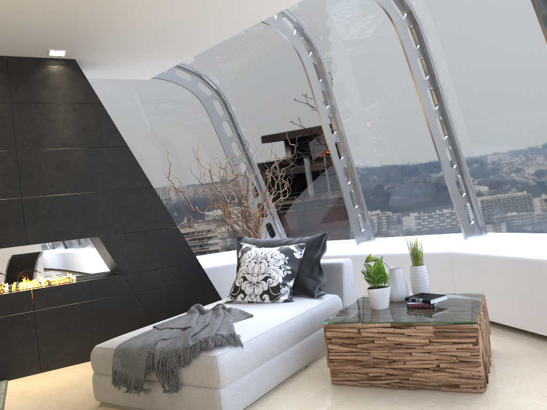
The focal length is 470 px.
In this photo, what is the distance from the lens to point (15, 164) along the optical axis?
4297 millimetres

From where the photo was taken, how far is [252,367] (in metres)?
2.97

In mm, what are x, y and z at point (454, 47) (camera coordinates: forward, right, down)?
(4136, 1583, -1374)

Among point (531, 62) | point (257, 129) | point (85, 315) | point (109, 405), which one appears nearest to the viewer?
point (109, 405)

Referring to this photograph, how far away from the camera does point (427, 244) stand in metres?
4.80

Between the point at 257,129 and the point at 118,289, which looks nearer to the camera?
the point at 118,289

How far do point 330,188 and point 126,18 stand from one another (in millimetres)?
2990

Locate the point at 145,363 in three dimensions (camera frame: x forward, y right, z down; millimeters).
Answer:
(2904, -784, 974)

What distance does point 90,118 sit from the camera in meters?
4.63

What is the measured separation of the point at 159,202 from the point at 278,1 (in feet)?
7.45

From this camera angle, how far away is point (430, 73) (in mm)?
4503

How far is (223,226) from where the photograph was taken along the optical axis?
20.3ft

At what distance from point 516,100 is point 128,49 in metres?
3.46

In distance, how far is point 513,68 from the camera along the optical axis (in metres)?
3.66

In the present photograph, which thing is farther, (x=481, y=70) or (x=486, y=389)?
(x=481, y=70)

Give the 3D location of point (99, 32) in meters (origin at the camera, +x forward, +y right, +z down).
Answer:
(4.06, -1.49, -1.48)

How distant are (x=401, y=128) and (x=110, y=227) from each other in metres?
3.11

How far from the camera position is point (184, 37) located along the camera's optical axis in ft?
14.4

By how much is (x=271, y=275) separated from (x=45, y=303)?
6.96 feet

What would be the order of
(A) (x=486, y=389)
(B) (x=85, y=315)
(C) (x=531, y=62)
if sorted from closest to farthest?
(A) (x=486, y=389) < (C) (x=531, y=62) < (B) (x=85, y=315)

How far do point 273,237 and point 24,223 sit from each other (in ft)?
10.5

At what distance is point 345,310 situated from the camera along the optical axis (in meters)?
3.43

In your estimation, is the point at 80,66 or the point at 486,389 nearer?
the point at 486,389
